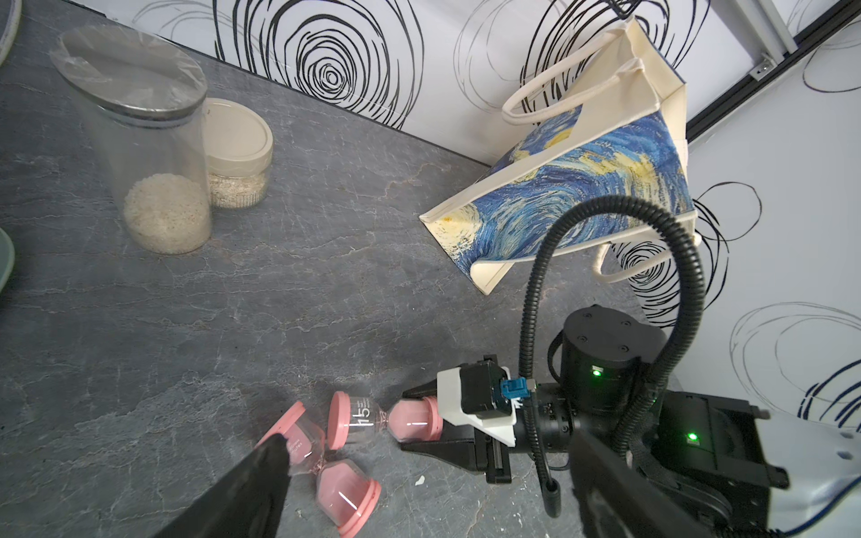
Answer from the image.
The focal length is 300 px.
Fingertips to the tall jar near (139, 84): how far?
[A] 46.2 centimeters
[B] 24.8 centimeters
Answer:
B
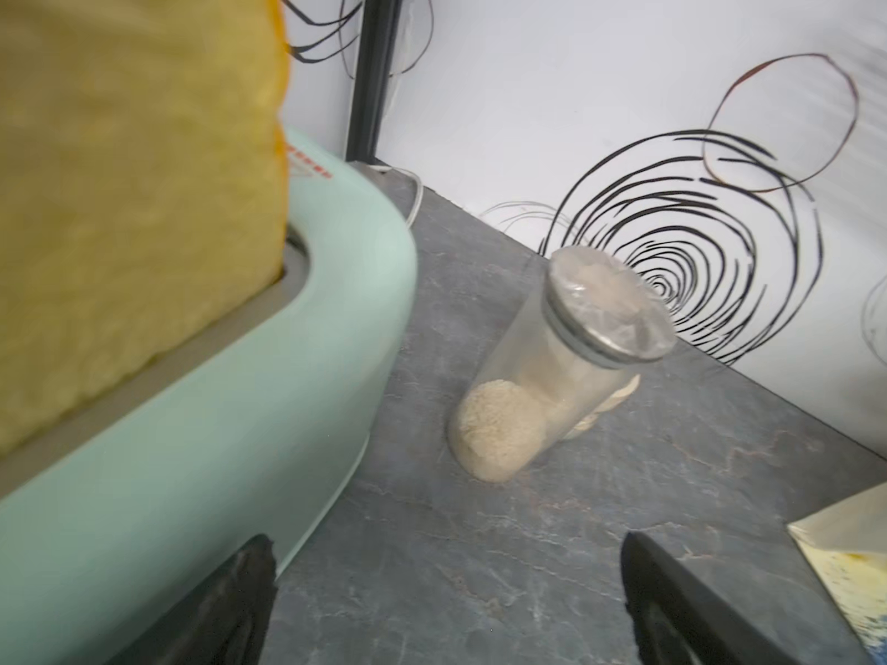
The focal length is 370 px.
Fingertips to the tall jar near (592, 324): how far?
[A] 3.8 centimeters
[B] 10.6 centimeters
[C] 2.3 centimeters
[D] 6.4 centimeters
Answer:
B
